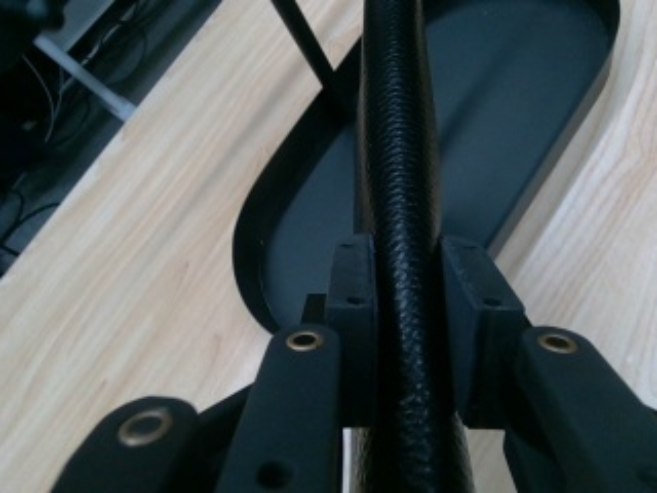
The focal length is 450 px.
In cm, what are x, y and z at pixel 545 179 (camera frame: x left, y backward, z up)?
(-12.3, -24.3, 3.8)

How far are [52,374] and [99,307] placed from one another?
0.192 ft

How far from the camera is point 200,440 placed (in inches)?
2.47

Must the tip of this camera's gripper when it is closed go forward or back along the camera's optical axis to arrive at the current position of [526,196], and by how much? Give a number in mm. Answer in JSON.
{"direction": "forward", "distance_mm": 117}

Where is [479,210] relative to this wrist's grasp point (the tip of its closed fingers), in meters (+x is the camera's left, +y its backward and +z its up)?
(-0.071, -0.143, 0.029)

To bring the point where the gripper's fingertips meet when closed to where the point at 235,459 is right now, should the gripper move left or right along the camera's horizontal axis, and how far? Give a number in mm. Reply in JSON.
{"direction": "left", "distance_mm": 29}

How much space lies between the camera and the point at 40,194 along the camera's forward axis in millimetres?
1545

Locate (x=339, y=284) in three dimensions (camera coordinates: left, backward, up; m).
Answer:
(-0.002, -0.087, -0.007)

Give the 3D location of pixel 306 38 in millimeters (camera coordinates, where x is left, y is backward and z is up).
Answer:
(12, -256, 119)

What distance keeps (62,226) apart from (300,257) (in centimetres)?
24.7

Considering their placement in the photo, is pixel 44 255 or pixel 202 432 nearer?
pixel 202 432

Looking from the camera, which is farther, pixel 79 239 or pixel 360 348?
pixel 79 239

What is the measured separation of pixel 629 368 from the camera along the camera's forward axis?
0.645 ft

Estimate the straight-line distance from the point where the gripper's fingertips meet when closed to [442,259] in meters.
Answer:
0.013

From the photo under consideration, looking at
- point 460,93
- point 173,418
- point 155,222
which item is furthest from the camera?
point 155,222

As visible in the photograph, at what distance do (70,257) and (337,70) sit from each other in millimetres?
272

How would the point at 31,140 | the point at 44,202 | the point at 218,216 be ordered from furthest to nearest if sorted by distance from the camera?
the point at 44,202 → the point at 31,140 → the point at 218,216

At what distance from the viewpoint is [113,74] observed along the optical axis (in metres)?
1.719

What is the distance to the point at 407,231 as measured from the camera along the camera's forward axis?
10.9 cm

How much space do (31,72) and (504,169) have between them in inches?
69.45

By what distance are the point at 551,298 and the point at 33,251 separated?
16.67 inches

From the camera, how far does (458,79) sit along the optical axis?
0.978 ft

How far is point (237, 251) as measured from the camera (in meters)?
0.280

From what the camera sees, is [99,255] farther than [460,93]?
Yes

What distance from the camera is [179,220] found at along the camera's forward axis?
0.354 meters

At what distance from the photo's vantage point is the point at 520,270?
23.4 centimetres

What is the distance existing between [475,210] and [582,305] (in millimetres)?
78
